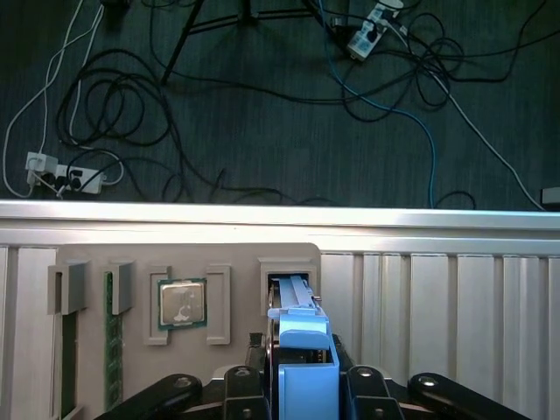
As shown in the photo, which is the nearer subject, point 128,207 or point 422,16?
point 128,207

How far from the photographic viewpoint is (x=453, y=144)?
1.138 meters

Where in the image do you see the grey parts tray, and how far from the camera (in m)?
[236,262], 0.272 m

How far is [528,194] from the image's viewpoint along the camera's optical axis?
1.141 m

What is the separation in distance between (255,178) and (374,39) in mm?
598

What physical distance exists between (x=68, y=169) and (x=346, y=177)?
0.876m

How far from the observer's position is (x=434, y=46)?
45.05 inches

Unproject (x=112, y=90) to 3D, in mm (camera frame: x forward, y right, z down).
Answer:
(1115, -544, -403)

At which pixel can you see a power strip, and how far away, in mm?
(62, 171), 1068 mm

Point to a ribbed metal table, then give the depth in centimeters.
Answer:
[438, 298], 28.5 centimeters

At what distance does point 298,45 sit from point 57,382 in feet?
3.719

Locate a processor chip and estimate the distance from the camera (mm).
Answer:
(181, 305), 262 mm

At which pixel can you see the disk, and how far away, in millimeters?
[302, 337], 129 millimeters

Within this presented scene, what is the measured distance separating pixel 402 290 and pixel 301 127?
91.0cm

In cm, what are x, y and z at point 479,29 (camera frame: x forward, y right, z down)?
(114.8, 67.0, -62.2)

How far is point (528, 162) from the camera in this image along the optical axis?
1.144 meters

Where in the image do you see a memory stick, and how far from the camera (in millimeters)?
[112,340], 252 millimeters

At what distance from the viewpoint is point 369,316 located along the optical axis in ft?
0.927

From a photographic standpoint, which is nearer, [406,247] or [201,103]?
[406,247]

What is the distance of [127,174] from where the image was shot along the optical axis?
3.621 ft

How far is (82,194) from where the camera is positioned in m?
1.083

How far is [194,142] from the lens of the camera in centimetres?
111.1
